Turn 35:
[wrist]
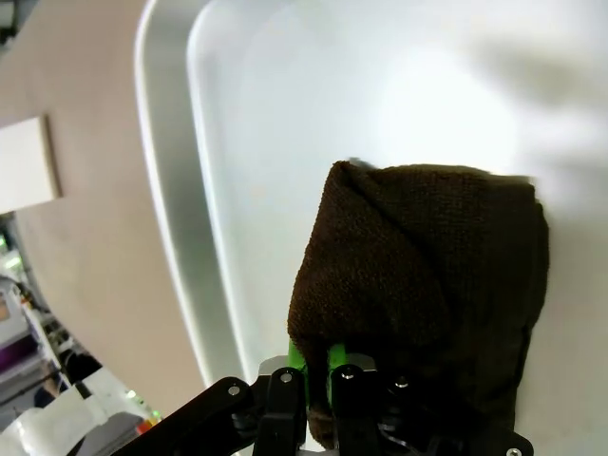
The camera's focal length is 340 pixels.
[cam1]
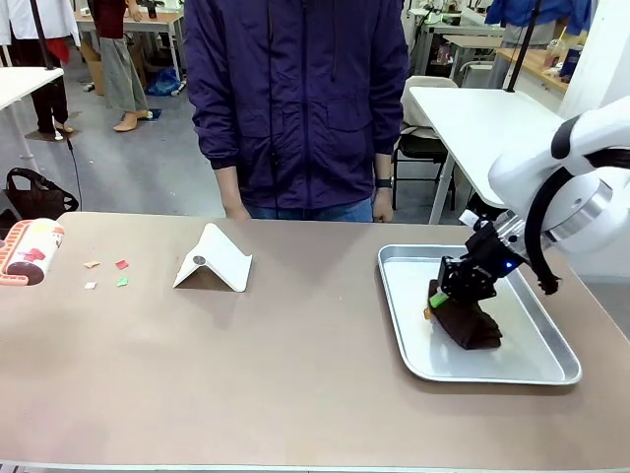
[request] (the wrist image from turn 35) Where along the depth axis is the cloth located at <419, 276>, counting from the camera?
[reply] The distance from the camera to the cloth located at <419, 276> is 0.110 m.
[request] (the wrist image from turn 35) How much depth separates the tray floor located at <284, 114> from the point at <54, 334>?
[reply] Along the viewing axis, the point at <54, 334> lies beyond the tray floor located at <284, 114> by 1.620 m.
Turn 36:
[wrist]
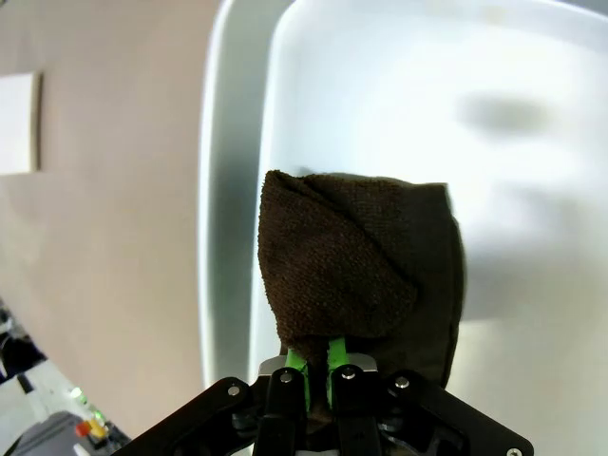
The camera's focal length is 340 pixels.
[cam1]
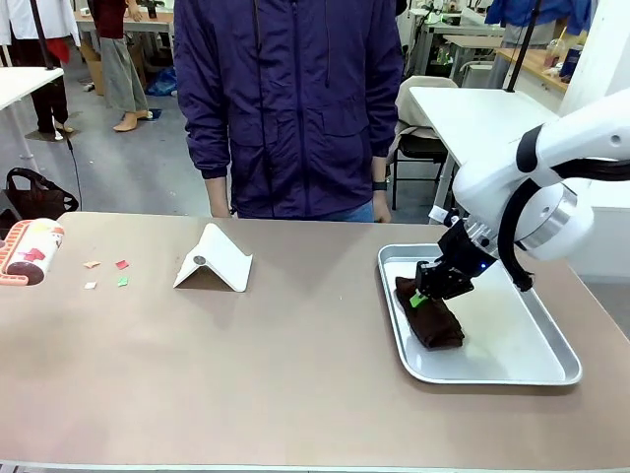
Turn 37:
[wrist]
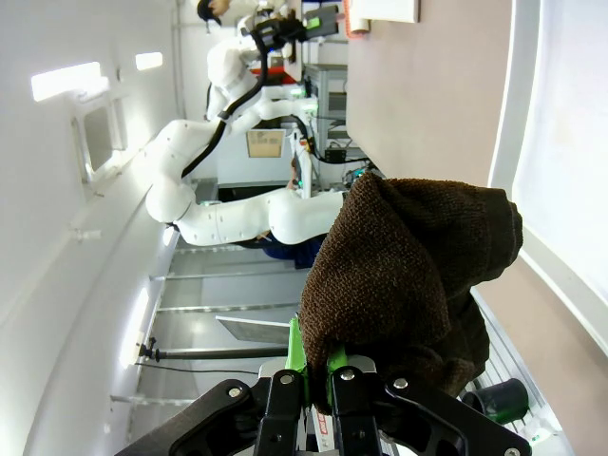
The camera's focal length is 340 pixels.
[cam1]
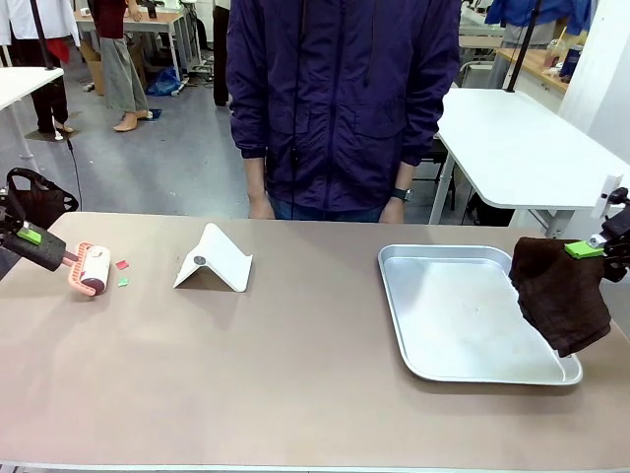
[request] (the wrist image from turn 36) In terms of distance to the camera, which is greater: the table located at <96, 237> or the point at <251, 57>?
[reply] As for the table located at <96, 237> and the point at <251, 57>, the farther away is the table located at <96, 237>.
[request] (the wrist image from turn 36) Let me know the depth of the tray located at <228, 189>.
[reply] The depth of the tray located at <228, 189> is 0.156 m.
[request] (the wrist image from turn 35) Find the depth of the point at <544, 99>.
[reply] The photo places the point at <544, 99> at a depth of 0.089 m.
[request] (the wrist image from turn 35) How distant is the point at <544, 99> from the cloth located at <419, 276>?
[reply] Between the cloth located at <419, 276> and the point at <544, 99>, the distance is 0.075 m.
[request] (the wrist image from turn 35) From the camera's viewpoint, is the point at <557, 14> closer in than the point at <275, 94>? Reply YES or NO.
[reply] YES
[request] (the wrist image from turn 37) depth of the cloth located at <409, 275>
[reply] The range from the camera to the cloth located at <409, 275> is 0.114 m.
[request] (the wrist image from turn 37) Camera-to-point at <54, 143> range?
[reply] Along the camera's viewing axis, the point at <54, 143> is 1.838 m out.
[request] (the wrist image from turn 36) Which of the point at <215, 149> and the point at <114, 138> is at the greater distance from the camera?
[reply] From the camera's viewpoint, the farther of the point at <215, 149> and the point at <114, 138> is the point at <114, 138>.
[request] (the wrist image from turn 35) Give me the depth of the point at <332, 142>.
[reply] The point at <332, 142> sits 0.139 m from the camera.
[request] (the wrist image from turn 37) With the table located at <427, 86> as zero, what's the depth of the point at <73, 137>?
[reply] With the table located at <427, 86> set to zero depth, the point at <73, 137> sits at 1.572 m.
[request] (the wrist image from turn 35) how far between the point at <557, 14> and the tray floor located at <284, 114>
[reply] In the real scene, the point at <557, 14> and the tray floor located at <284, 114> are separated by 0.118 m, point to point.
